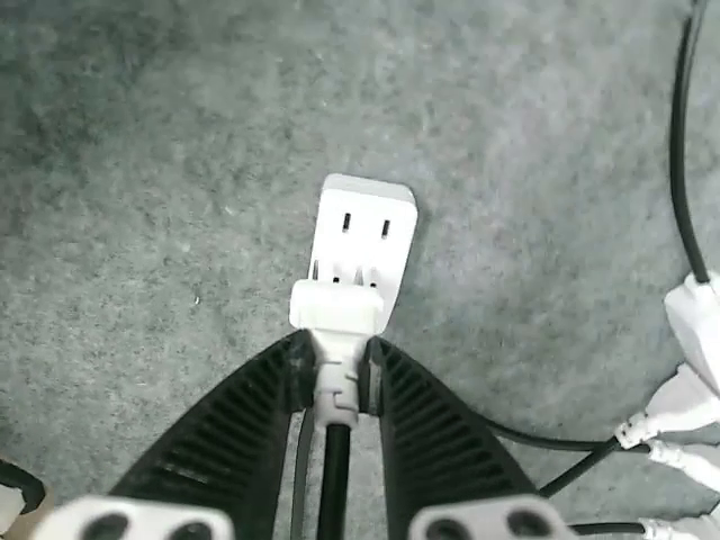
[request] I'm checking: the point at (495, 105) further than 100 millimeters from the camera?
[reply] Yep.
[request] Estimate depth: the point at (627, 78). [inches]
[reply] About 6.2 inches from the camera.
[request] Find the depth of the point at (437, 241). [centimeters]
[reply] Maybe 17.9 centimeters.
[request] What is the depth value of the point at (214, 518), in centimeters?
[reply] About 7.3 centimeters from the camera.
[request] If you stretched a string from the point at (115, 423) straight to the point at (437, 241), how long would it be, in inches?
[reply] That's roughly 5.8 inches.
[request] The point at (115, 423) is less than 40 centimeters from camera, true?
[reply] Yep.
